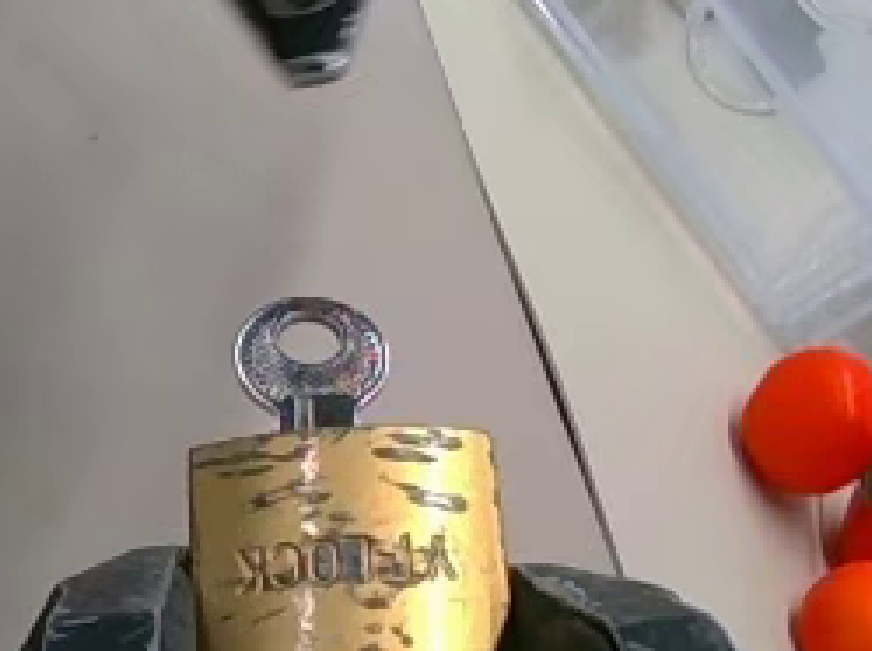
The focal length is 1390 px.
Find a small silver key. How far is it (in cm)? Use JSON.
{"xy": [309, 348], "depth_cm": 11.5}
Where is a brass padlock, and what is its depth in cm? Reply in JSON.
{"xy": [351, 575], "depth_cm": 9.8}
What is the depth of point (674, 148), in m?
0.421
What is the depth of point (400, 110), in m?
0.357
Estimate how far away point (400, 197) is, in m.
0.338
